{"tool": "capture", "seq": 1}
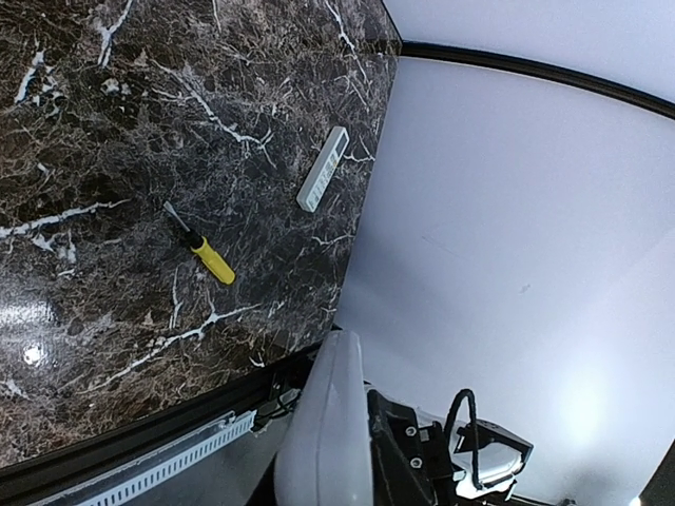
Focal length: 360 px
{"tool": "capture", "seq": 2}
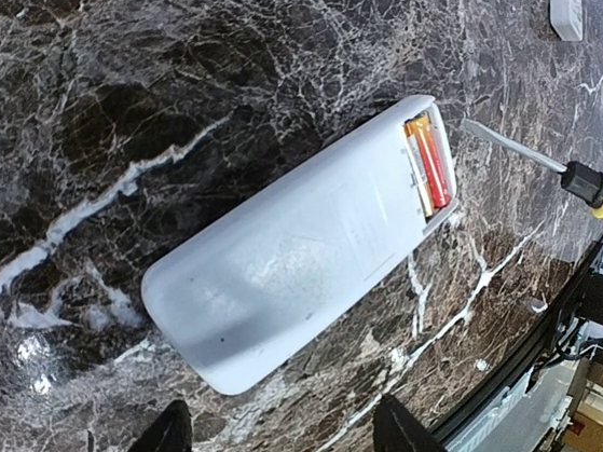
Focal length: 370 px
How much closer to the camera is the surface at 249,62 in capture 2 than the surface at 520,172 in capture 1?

604 mm

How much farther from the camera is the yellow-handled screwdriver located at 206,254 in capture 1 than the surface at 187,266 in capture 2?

272 mm

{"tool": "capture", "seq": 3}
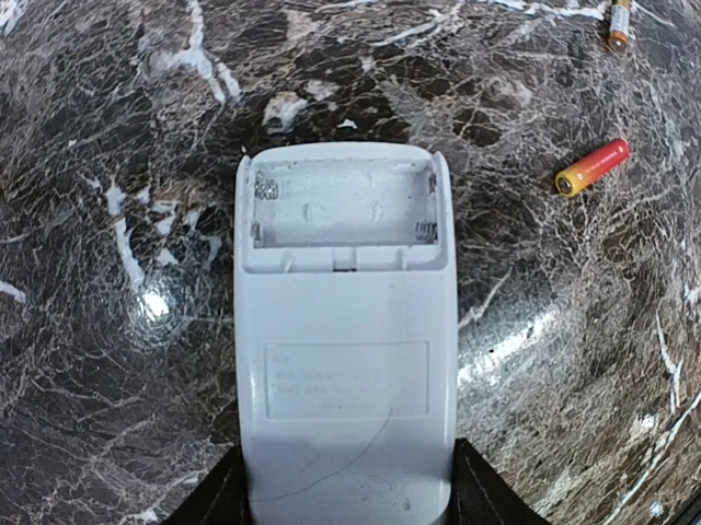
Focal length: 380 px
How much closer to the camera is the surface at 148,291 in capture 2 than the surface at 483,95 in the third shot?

32 mm

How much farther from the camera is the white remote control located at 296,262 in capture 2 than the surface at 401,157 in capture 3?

22 mm

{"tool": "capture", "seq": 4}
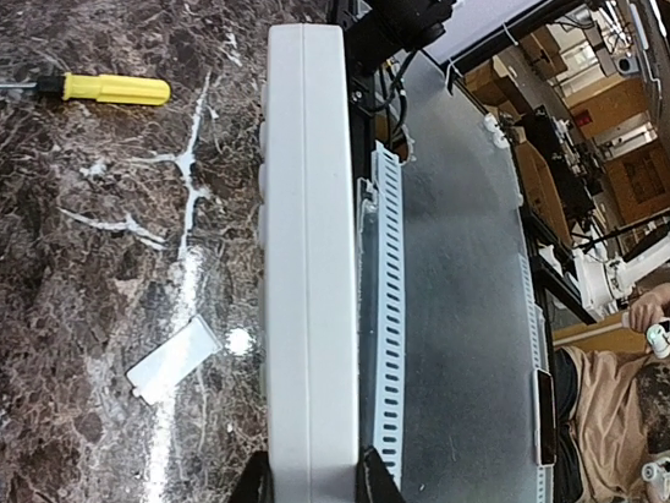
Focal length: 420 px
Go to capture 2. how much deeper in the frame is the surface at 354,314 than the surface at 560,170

approximately 42 mm

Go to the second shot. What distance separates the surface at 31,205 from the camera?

approximately 84 mm

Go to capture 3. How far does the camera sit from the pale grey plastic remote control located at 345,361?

approximately 83 mm

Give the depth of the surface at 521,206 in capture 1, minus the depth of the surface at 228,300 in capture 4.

440 mm

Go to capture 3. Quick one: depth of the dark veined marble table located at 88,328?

approximately 114 mm

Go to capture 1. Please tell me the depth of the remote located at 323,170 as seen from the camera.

approximately 536 mm

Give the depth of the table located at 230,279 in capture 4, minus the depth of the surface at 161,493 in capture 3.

161 mm

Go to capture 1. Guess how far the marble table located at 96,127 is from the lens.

approximately 227 mm

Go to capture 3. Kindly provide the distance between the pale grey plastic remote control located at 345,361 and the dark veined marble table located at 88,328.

approximately 98 mm

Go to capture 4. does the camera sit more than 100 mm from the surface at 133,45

yes

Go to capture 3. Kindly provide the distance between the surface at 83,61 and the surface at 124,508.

approximately 184 mm

